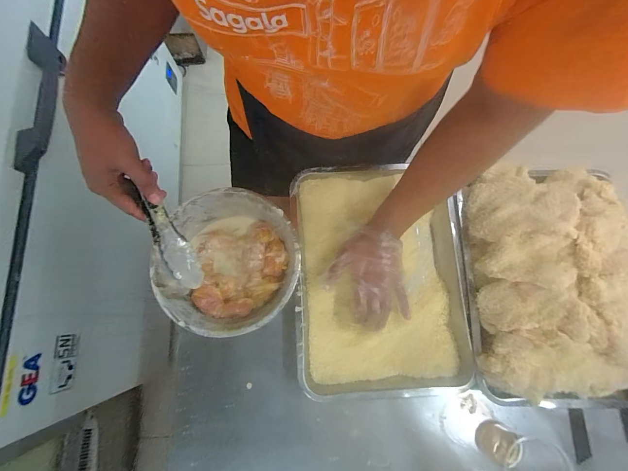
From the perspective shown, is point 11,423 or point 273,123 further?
point 11,423

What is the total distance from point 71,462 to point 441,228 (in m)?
1.208

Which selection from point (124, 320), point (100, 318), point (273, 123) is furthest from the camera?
point (124, 320)

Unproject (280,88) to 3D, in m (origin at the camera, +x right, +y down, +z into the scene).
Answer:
(-0.038, -0.167, 0.350)

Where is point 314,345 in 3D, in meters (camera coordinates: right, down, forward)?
(0.001, 0.183, 0.514)

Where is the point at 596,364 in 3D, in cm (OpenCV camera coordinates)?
(40.2, 18.4, 43.9)

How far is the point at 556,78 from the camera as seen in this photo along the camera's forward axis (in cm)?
23.8

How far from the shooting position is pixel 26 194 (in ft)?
2.082

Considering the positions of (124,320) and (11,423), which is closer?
(11,423)

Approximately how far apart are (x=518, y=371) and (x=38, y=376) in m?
0.909

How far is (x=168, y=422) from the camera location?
3.979 feet

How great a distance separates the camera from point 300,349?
48.4cm

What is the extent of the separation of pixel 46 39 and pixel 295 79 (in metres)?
0.766

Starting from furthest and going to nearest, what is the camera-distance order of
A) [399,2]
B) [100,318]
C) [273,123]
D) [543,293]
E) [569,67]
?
[100,318] → [273,123] → [543,293] → [569,67] → [399,2]

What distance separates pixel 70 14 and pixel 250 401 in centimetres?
99.7

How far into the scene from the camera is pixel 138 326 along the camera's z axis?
0.964 meters

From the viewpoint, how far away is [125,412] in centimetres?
108.7

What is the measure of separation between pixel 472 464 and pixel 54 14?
127.5 centimetres

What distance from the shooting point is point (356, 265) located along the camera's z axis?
0.490 meters

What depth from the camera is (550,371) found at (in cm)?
43.7

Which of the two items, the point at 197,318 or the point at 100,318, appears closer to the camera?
the point at 197,318

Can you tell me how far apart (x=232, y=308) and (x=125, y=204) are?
225 mm

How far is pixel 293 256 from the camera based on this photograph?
0.493m
